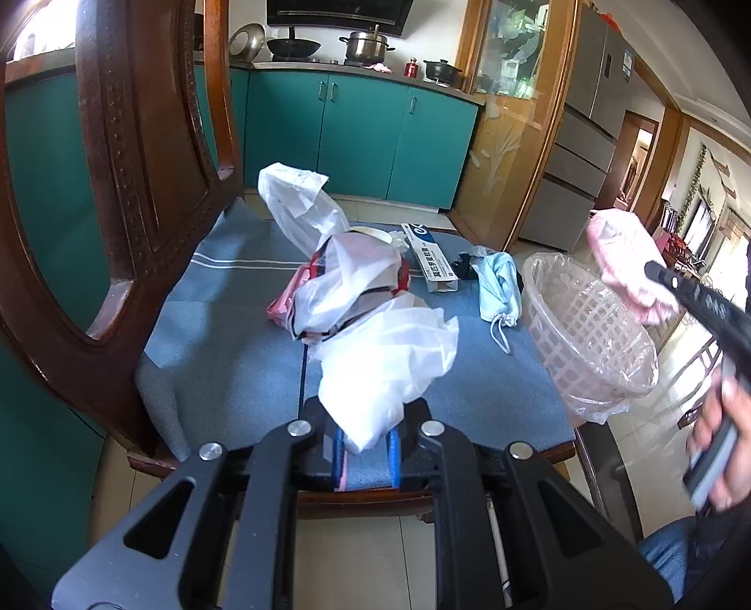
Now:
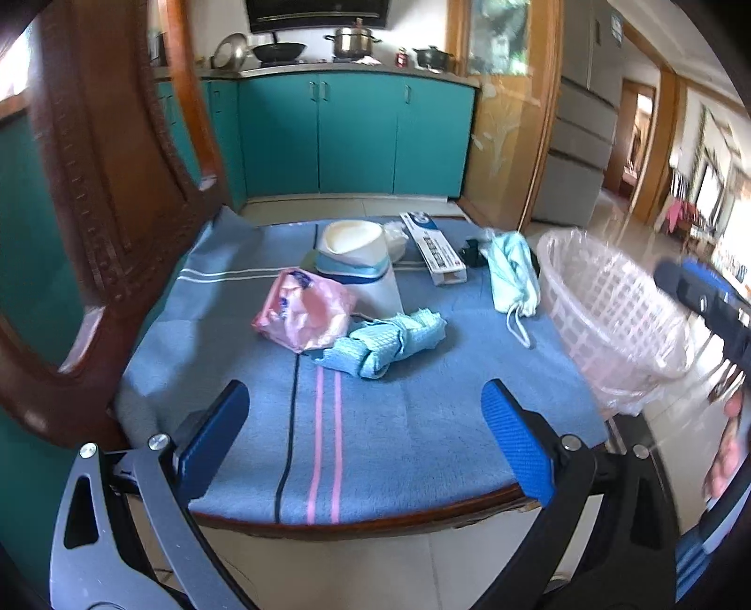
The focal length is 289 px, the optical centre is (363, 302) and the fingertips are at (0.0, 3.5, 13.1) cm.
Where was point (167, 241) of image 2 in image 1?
[190, 225]
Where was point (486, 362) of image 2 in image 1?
[471, 364]
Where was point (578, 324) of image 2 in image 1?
[553, 337]
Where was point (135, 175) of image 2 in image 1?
[167, 158]
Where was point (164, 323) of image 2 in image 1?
[175, 303]
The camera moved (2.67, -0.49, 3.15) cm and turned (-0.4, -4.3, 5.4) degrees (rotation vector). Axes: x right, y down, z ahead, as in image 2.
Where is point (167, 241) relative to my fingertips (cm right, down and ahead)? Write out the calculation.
Match in image 1: (190, 225)
Lens distortion: too large to triangulate
Depth ≈ 23.3 cm
Right of the camera ≈ -19.3 cm
Down from the camera ≈ -6.0 cm
From the fingertips = (right, down, depth) - fingertips = (-19.3, -6.0, 23.3) - (0.0, 3.5, 13.1) = (-19.3, -9.5, 10.2) cm
Between the fingers? no
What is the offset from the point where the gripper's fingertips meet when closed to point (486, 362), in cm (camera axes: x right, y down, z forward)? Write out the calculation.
Match in image 1: (471, 364)
Lens distortion: too large to triangulate
Depth ≈ 23.7 cm
Right of the camera ≈ 10.9 cm
Down from the camera ≈ 5.4 cm
From the fingertips = (right, down, depth) - fingertips = (10.9, 5.4, 23.7) - (0.0, 3.5, 13.1) = (10.9, 1.9, 10.6) cm
Between the fingers? no
